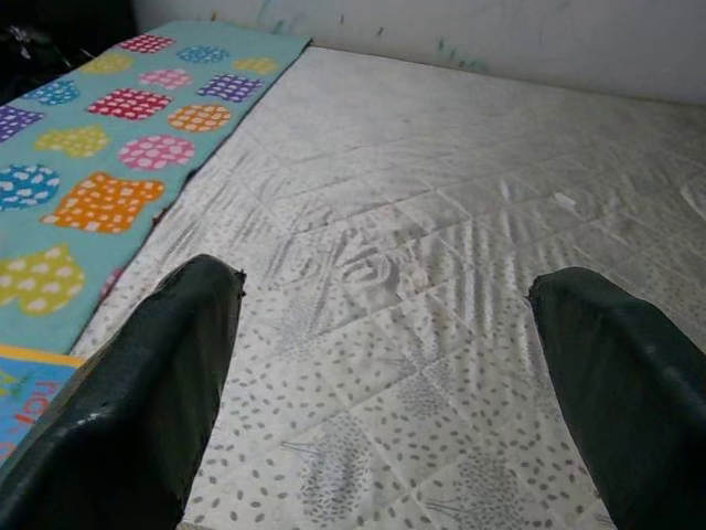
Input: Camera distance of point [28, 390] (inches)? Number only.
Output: 17.0
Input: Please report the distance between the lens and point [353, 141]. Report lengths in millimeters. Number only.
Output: 897
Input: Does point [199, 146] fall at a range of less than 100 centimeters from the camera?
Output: yes
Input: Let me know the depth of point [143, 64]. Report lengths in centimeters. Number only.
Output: 107.2
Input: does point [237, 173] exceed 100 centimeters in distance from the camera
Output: no
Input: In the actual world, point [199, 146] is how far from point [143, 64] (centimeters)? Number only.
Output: 41.9
